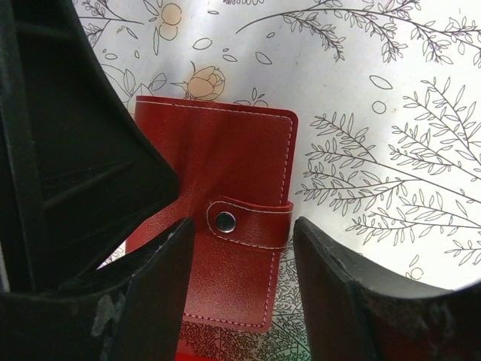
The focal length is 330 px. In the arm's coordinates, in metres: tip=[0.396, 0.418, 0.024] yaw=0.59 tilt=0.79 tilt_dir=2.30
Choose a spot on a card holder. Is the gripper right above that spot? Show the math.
Card holder: pixel (223, 189)
Spot straight below the gripper: (242, 224)
Gap right in the picture ≈ -0.008 m
Gap up in the picture ≈ 0.016 m
Picture right, in the arm's axes = (cos(yaw), sin(yaw)) = (cos(0.59), sin(0.59)) = (0.831, 0.556)
Picture up, in the arm's axes = (-sin(yaw), cos(yaw)) = (-0.556, 0.831)
Move = gap right * picture right + gap up * picture up = -0.008 * (0.831, 0.556) + 0.016 * (-0.556, 0.831) = (-0.016, 0.009) m
New position = tip + move = (0.396, 0.418) + (-0.016, 0.009) = (0.380, 0.427) m
Length of the move = sqrt((-0.016)^2 + 0.009^2) = 0.018 m
Lined up (within 0.02 m)? 0.018 < 0.02, so yes
